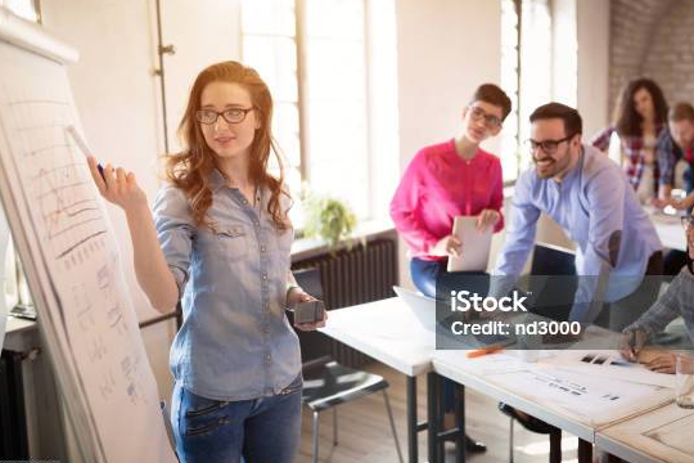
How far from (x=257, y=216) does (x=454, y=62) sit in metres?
3.51

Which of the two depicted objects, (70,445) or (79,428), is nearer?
(79,428)

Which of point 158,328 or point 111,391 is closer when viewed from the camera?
point 111,391

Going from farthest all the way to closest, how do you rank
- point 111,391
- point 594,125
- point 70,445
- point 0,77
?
1. point 594,125
2. point 70,445
3. point 111,391
4. point 0,77

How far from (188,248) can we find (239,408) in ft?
1.33

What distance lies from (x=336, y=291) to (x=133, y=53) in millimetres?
1717

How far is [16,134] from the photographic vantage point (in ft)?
4.03

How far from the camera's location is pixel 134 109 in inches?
127

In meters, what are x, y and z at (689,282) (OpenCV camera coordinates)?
(1.13, 0.17, 2.40)

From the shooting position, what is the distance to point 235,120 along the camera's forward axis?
1.74 metres

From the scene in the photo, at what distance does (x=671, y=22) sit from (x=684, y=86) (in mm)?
616

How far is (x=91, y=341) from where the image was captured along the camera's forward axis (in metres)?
1.39

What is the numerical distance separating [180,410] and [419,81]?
337 cm

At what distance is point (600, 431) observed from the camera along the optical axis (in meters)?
1.85

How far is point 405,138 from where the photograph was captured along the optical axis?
466 centimetres

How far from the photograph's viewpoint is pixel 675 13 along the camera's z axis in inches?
268

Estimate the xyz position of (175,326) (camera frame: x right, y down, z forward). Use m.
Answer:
(-0.81, 0.44, 3.48)

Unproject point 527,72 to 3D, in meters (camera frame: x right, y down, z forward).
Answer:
(1.56, -1.37, 6.30)

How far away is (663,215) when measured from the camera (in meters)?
4.87

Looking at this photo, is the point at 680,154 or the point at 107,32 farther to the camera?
the point at 680,154

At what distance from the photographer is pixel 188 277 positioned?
1.74m

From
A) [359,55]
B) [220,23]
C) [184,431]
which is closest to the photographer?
[184,431]

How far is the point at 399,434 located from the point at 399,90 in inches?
82.3
